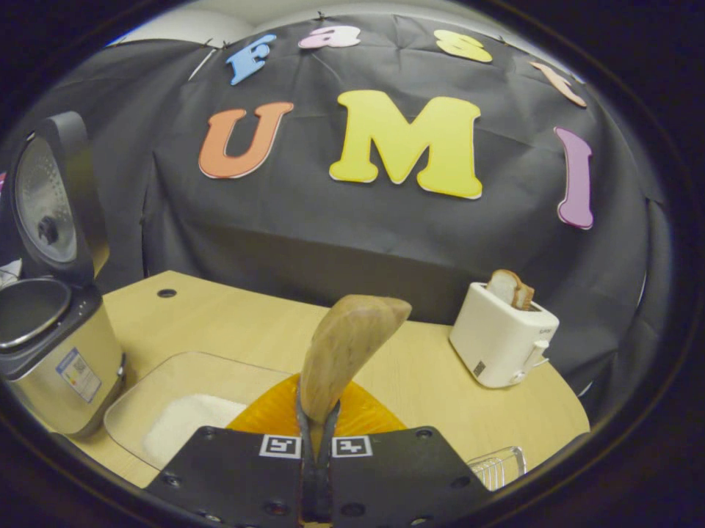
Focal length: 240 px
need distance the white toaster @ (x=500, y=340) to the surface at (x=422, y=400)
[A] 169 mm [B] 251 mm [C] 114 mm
A
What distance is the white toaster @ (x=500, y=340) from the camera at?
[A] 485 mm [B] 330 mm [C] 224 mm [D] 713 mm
B
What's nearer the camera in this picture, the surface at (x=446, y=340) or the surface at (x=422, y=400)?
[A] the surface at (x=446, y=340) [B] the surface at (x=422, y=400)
B
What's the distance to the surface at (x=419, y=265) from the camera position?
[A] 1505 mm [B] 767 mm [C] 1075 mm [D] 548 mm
D
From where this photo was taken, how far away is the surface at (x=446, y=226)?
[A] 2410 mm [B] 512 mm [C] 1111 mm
B
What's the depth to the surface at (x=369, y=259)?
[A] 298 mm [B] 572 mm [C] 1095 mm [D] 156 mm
B
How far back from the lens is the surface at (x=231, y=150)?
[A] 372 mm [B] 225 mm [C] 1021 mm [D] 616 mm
D
